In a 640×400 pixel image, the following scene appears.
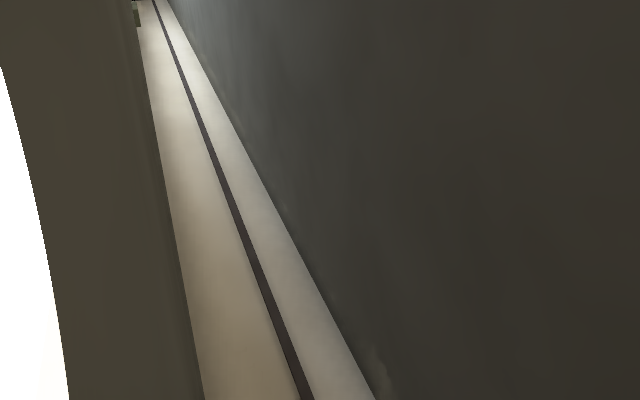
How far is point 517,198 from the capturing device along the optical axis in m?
0.214

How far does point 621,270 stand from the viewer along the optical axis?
0.556ft

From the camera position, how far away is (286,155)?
598 mm

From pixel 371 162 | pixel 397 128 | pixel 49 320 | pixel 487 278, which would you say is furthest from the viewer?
pixel 49 320

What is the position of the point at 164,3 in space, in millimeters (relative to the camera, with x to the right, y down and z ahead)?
(-678, -856, 2081)

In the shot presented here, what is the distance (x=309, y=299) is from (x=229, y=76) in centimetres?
51.4

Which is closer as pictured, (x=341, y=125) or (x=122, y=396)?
(x=122, y=396)

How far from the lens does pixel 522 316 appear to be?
0.739 feet

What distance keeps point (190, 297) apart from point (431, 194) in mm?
373

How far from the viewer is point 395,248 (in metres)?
0.345

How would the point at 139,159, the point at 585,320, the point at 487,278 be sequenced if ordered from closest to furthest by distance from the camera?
the point at 139,159, the point at 585,320, the point at 487,278

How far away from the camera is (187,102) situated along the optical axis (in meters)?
1.089

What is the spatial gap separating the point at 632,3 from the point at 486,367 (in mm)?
191

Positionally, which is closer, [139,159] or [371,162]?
[139,159]

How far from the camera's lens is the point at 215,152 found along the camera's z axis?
34.26 inches

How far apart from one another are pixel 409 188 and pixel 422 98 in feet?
0.201

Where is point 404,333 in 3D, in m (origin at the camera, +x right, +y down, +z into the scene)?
(0.063, 0.100, 0.357)

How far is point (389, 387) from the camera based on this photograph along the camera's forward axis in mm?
408

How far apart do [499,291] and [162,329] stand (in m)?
0.205

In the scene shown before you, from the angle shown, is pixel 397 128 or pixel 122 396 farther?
pixel 397 128

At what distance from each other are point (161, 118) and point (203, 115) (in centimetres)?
8.7

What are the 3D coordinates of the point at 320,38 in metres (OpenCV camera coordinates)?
(0.000, -0.139, 0.410)

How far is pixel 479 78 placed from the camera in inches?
8.78
